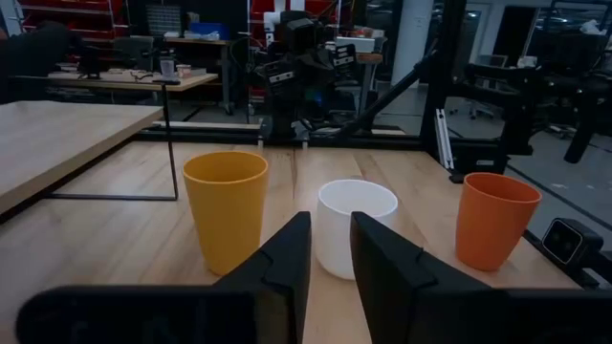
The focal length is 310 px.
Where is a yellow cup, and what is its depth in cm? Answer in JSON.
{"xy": [224, 192], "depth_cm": 28.7}
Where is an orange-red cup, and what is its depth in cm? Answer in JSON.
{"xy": [500, 201], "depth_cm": 32.5}
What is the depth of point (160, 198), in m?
0.496
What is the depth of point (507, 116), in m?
0.750
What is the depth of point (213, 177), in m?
0.353
